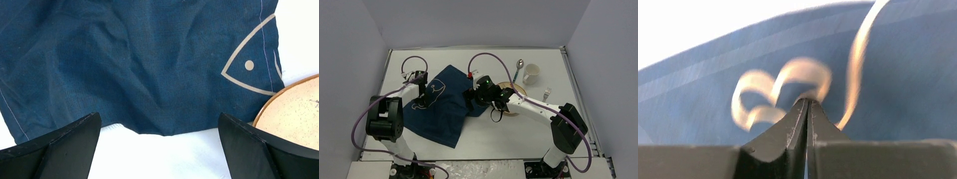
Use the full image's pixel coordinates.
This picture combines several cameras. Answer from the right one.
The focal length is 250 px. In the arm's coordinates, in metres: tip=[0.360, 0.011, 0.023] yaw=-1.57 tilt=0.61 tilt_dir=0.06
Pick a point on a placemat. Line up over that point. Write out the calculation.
Placemat: pixel (920, 61)
Spot straight below the gripper: (809, 103)
Error right in the image ~ 0.068 m
Error up in the image ~ 0.026 m
Image right, in the arm's axes = (cos(yaw), sin(yaw)) = (cos(-1.57), sin(-1.57)) = (0.001, -1.000)
Image up, in the arm's axes = (-sin(yaw), cos(yaw)) = (1.000, 0.001)
Move = error right * image right + error up * image up = 0.068 * (0.001, -1.000) + 0.026 * (1.000, 0.001) = (0.026, -0.068) m
Goal = tip + move = (0.360, 0.011) + (0.026, -0.068) = (0.386, -0.057) m
Length of the move = sqrt(0.026**2 + (-0.068)**2) = 0.073 m
Lined up to begin with (within 0.02 m)? 0.073 >= 0.02, so no
